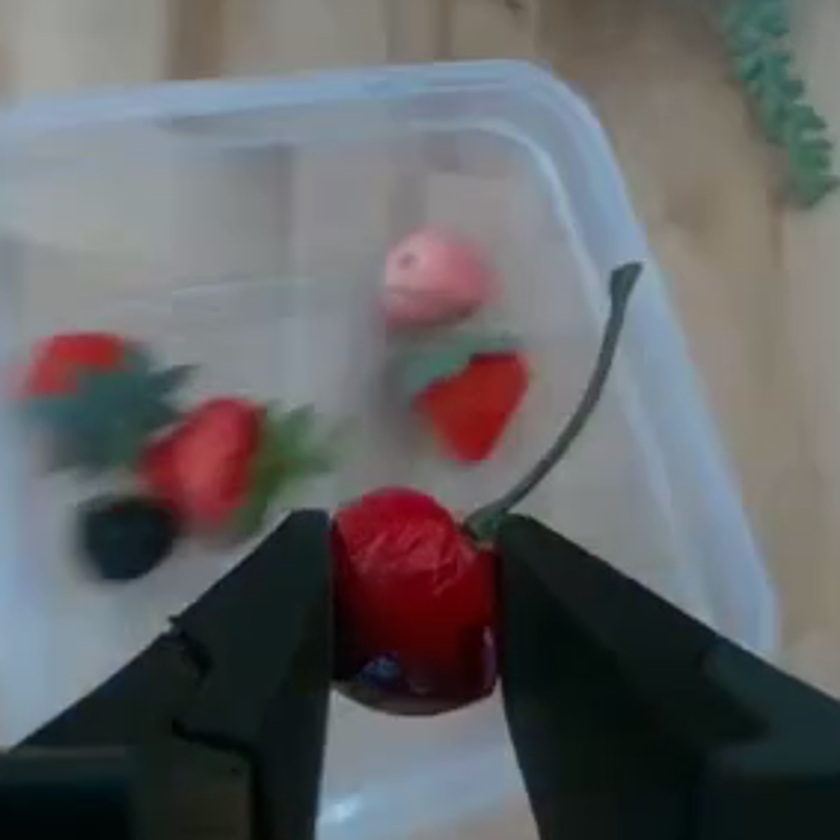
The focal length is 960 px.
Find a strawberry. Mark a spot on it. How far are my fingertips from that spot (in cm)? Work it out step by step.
Where the fingertips would meet: at (412, 554), depth ≈ 11.0 cm
Strawberry: at (464, 375), depth ≈ 29.9 cm
Forward = object depth − fingertip depth = 29.9 − 11.0 = 18.9 cm
Right of the fingertips ≈ 3.4 cm
Down from the fingertips ≈ -2.3 cm
Distance = √(forward² + right² + down²) = √(18.9² + 3.4² + (-2.3)²) = 19.3 cm
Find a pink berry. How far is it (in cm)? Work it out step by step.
Position in the image: (437, 277)
Opposite edges: (384, 277), (491, 277)
Size in the image = 491 − 384 = 107 px
True size ≈ 3.4 cm
Depth = focal length × true size ÷ size in the image = 960 × 3.4 ÷ 107 = 30.5 cm
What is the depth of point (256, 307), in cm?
30.3
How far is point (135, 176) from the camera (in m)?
0.317
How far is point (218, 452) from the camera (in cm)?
27.1
